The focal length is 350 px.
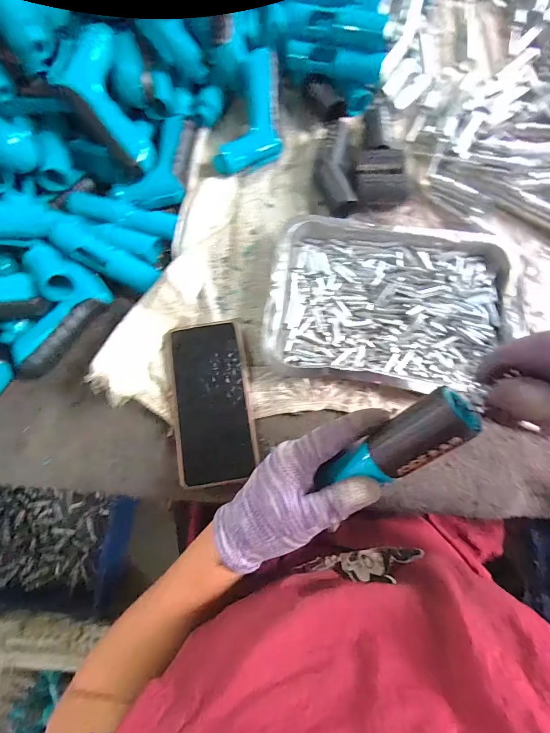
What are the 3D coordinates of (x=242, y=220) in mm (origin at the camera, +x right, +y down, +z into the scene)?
(-40, -178, 421)

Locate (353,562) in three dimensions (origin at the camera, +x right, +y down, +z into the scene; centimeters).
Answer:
(6.8, 17.0, 29.9)

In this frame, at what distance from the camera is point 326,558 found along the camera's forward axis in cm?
31.6

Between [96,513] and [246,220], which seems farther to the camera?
[96,513]

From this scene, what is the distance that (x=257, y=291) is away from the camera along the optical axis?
15.73 inches

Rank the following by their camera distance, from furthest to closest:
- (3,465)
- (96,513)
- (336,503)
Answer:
(96,513) → (3,465) → (336,503)

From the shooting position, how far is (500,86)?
0.45m

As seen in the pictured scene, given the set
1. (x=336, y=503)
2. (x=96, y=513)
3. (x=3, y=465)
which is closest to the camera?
(x=336, y=503)

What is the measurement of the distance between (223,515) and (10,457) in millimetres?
249

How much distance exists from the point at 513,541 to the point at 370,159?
0.66 m

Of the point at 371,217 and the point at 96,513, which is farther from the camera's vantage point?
the point at 96,513

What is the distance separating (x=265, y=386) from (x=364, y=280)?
15.9cm

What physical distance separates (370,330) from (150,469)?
0.888ft

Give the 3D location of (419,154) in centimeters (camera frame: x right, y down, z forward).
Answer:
(18.1, -26.6, 43.5)

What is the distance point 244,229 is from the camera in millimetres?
418

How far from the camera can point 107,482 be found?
1.130ft

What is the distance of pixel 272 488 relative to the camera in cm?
23.3

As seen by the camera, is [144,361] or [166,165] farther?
[166,165]

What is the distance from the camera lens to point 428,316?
0.36 meters

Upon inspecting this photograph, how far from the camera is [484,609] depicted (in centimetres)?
21.6

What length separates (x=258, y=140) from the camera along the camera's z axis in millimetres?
419

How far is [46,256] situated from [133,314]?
110 mm

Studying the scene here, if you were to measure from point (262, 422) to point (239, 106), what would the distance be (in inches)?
16.01
